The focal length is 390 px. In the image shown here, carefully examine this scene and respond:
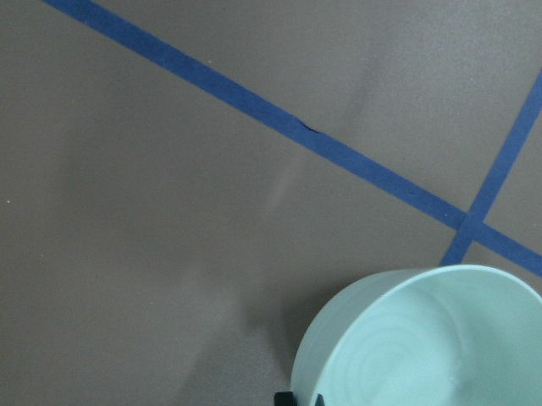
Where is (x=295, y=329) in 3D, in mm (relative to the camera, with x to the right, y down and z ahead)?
(11, 59, 187)

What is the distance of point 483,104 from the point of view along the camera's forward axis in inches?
7.29

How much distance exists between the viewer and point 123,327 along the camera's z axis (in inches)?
6.99

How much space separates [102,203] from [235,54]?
0.09 m

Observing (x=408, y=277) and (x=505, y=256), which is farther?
(x=505, y=256)

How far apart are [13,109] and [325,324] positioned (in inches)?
6.34

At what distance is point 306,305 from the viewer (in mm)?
186

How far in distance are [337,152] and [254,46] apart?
5.9 centimetres

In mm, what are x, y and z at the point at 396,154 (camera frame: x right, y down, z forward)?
(59, -23, 183)

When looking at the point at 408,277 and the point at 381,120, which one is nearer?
the point at 408,277

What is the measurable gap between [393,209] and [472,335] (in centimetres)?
7.4

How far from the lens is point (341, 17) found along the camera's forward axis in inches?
6.85

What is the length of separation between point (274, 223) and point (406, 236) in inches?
2.50

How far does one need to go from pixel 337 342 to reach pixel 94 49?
0.513 ft

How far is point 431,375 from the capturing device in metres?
0.20

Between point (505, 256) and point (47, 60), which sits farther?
point (505, 256)

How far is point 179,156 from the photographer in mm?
172

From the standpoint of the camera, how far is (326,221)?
0.599 feet

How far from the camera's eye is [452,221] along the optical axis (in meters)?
0.19

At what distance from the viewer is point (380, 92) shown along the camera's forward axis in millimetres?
179

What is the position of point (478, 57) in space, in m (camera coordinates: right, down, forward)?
(0.096, -0.069, 0.183)
